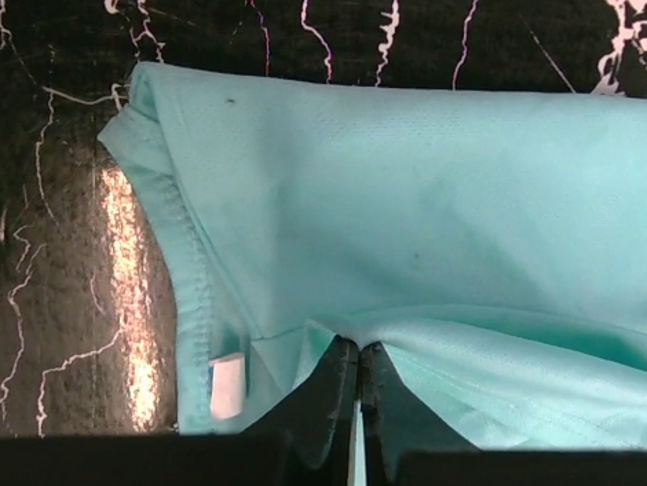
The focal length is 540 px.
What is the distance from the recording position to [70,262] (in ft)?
0.608

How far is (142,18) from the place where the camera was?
0.167m

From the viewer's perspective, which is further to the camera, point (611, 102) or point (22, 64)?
point (611, 102)

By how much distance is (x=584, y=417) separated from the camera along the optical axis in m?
0.205

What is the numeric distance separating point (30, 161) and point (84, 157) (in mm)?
16

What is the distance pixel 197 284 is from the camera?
19.1 cm

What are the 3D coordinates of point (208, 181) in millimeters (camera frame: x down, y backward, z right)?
(-20, -179, -37)

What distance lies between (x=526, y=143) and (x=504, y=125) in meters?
0.011

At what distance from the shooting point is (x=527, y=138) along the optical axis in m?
0.188

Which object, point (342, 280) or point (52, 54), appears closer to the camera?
point (52, 54)

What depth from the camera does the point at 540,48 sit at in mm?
184

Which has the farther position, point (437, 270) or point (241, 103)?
point (437, 270)

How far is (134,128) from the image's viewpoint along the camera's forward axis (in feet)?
0.567

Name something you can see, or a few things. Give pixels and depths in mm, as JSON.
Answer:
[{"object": "cloth", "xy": [476, 219], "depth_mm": 195}]

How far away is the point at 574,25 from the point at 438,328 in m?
0.115

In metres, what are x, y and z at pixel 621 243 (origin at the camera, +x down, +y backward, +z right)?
(0.000, -0.206, 0.120)

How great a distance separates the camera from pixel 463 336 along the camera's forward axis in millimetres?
188

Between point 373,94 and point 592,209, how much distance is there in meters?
0.097
